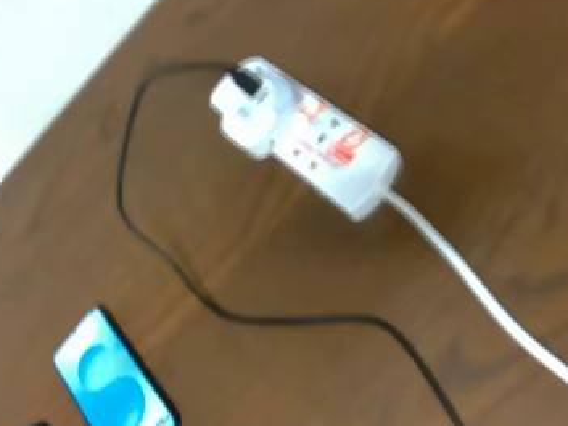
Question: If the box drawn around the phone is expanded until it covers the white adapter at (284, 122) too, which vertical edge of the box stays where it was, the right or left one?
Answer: left

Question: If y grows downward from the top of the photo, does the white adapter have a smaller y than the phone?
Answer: yes

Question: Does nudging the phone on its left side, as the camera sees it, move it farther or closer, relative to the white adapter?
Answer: closer

